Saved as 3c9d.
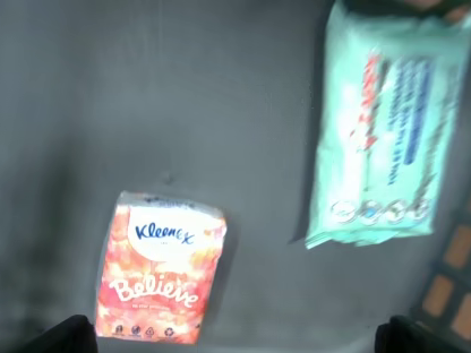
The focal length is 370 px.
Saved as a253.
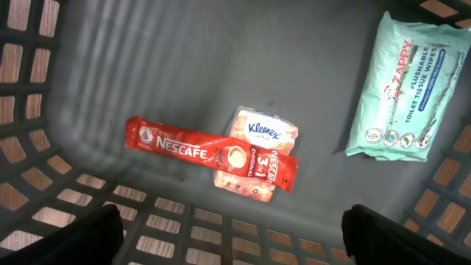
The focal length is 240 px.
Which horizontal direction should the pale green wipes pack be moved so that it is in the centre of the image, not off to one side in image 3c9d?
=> left
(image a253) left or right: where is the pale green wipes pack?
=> right
